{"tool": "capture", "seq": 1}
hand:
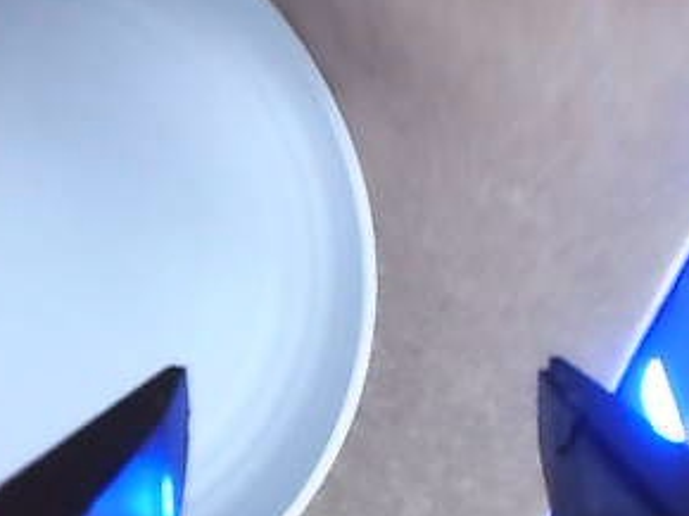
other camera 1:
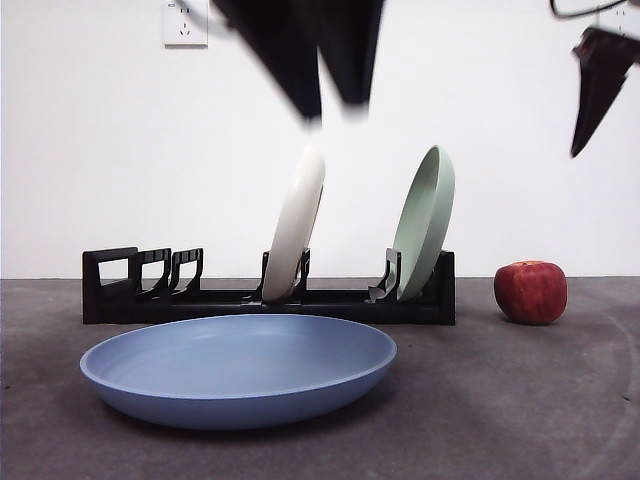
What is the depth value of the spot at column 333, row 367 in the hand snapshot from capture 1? approximately 28.6 cm
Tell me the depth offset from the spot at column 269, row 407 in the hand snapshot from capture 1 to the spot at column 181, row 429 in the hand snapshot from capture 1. approximately -17.9 cm
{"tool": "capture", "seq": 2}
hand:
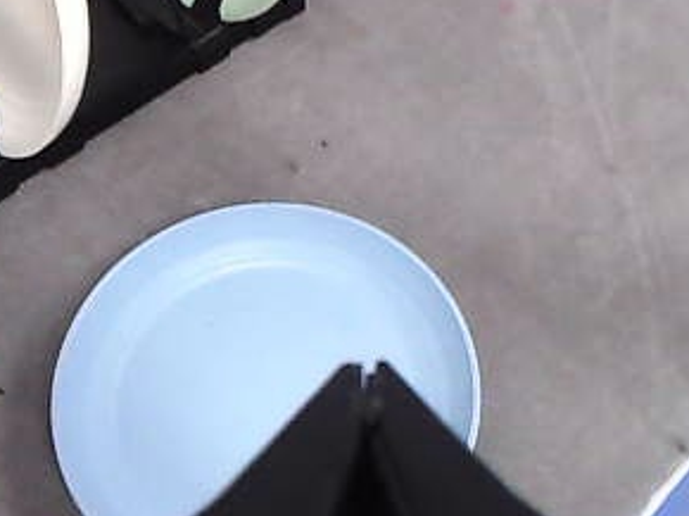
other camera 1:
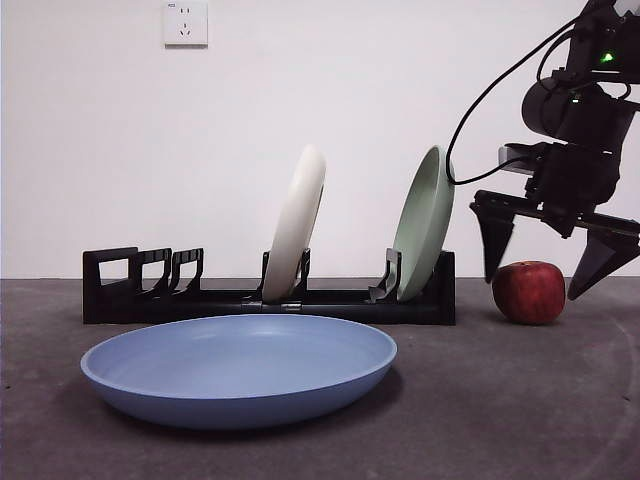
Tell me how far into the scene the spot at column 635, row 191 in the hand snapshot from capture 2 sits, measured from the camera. approximately 60.6 cm
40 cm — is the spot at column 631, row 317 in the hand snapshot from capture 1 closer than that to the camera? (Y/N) Y
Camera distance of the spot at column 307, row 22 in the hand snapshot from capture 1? approximately 27.7 cm
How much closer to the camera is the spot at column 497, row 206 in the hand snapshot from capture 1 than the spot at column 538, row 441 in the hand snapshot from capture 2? 25.0 cm
